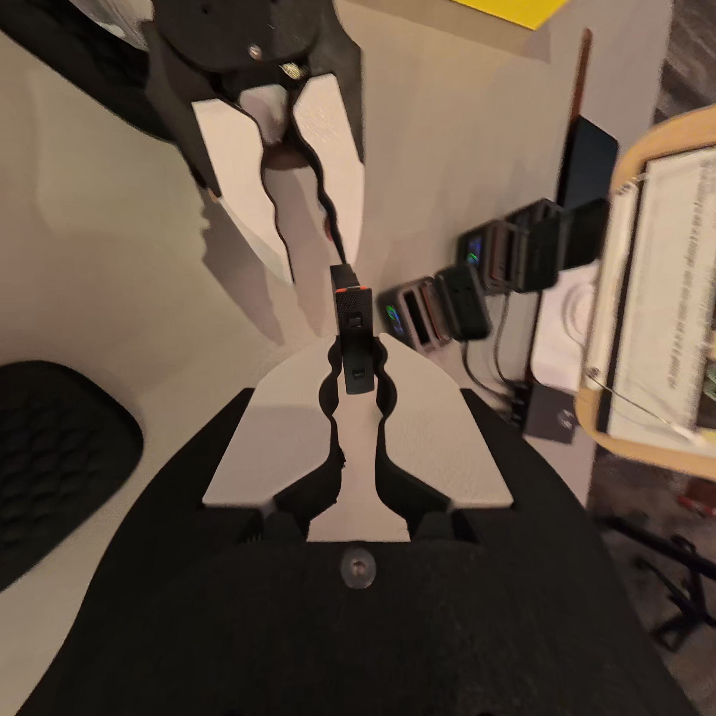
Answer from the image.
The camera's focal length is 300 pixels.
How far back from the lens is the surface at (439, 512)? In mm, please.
64

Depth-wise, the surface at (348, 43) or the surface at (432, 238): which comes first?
surface at (348, 43)

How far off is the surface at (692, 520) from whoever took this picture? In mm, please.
1925

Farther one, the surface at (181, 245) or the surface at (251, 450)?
surface at (181, 245)

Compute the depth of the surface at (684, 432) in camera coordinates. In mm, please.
262

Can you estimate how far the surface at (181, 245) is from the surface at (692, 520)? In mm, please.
3059

